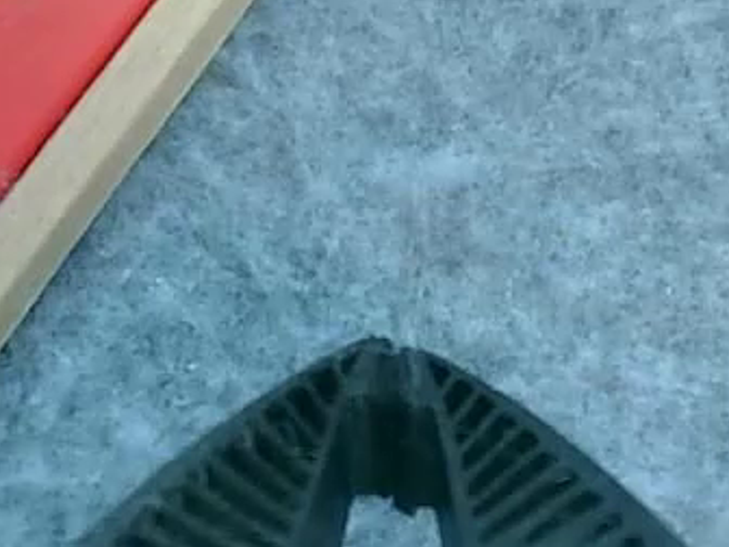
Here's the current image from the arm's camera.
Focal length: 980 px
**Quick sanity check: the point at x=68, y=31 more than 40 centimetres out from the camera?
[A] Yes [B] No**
B

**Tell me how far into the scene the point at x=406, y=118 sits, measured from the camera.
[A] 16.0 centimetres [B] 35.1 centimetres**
A

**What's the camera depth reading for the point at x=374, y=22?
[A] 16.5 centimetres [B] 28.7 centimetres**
A

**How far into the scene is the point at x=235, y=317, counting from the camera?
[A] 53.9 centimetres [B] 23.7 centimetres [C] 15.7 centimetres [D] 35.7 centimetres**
C

